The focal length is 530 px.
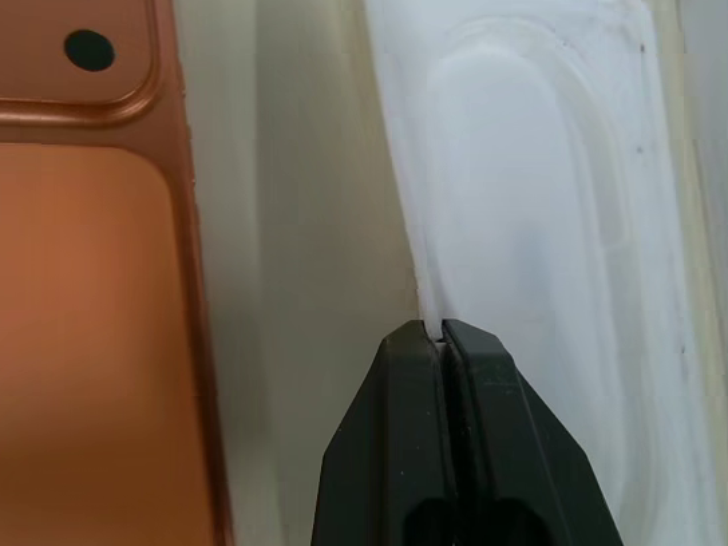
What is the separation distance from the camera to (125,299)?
0.266 ft

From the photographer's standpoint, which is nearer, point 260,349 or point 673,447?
point 260,349

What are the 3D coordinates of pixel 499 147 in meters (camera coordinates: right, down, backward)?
(0.032, -0.029, -0.123)

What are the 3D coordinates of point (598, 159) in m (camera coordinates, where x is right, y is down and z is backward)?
(0.060, -0.029, -0.134)

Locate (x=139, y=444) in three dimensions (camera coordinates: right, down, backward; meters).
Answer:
(-0.034, 0.026, -0.080)

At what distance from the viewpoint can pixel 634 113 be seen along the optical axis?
5.60 inches

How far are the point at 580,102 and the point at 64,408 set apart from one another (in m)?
0.131

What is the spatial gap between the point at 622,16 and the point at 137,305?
0.147 metres

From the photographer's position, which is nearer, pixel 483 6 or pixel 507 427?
pixel 507 427

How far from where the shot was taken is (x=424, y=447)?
6.1 cm

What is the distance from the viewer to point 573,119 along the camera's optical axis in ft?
0.435

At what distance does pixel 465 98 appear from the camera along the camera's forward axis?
0.121 meters

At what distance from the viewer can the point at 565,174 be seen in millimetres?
129

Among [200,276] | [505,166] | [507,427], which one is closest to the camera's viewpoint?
[507,427]

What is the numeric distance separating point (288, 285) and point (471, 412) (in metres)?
0.046

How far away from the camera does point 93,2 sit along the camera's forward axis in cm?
8.3

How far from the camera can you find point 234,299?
3.77 inches

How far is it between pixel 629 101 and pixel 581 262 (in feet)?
0.166

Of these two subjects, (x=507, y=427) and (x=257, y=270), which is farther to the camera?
(x=257, y=270)

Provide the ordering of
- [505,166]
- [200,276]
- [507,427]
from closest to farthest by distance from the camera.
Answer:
[507,427] < [200,276] < [505,166]

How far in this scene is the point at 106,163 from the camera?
0.270ft

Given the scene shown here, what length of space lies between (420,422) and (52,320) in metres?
0.055

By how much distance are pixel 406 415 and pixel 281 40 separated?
80mm
